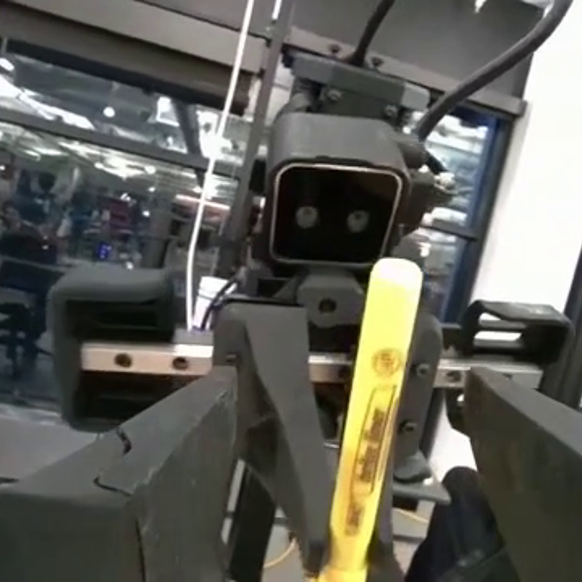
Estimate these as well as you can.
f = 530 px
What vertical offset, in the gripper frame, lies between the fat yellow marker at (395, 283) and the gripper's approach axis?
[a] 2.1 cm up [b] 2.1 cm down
a

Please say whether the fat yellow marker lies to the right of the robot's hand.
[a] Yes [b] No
a

